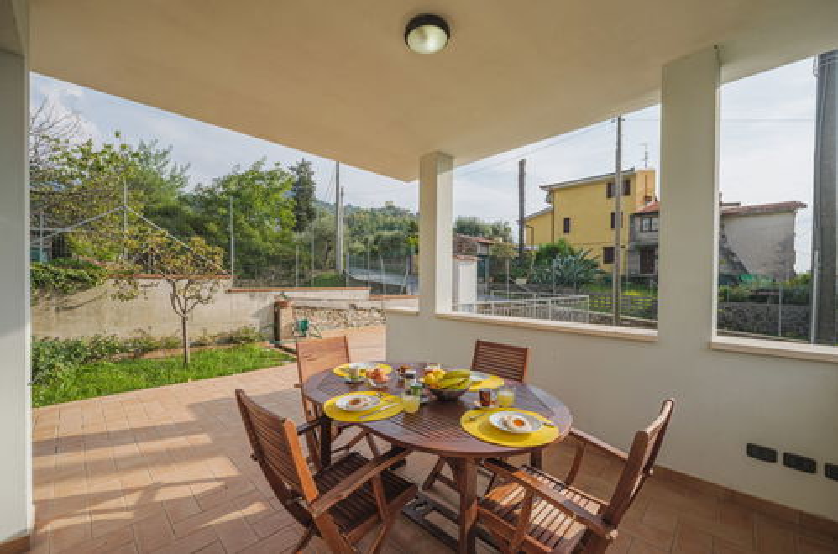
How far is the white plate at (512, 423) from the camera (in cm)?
138.7
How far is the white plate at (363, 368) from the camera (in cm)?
213.7
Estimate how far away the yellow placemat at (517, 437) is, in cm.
129.9
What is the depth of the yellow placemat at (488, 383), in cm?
189.3
